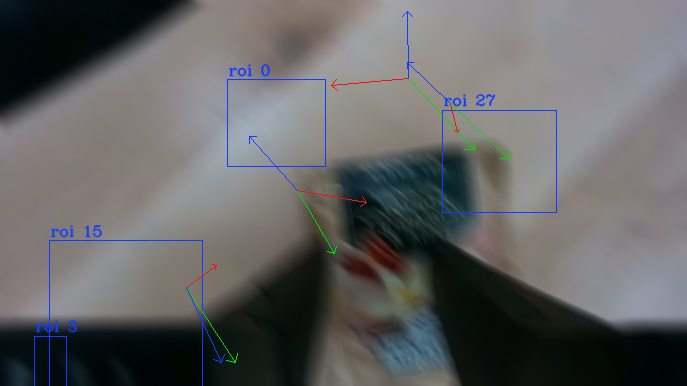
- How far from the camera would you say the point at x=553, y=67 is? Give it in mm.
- 114 millimeters
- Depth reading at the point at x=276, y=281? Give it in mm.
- 76 millimeters
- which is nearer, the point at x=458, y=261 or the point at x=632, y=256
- The point at x=458, y=261
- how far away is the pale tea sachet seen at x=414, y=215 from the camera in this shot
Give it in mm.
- 110 millimeters
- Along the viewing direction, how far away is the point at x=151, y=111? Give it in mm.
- 101 millimeters
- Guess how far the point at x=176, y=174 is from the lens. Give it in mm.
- 102 millimeters
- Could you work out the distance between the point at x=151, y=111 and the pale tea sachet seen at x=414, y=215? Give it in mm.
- 84 millimeters
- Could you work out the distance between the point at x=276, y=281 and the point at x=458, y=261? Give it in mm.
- 44 millimeters
